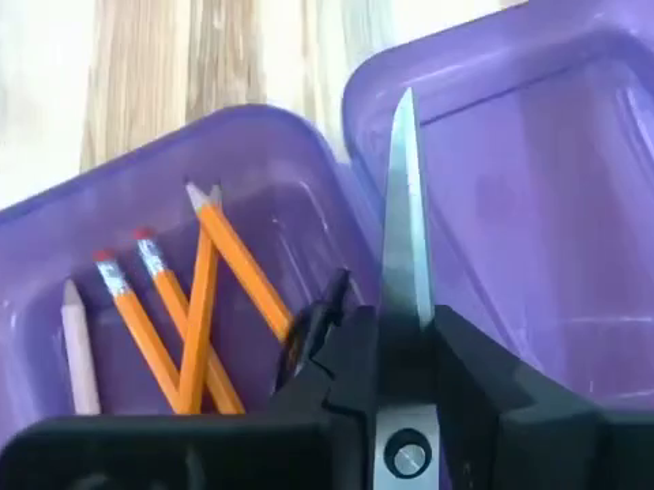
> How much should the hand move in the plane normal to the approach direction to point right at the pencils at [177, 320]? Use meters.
left 0.071 m, then down 0.020 m
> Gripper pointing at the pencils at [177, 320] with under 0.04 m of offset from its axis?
no
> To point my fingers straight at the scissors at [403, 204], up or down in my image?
up
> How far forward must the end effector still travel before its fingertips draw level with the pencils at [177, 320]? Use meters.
0.036 m
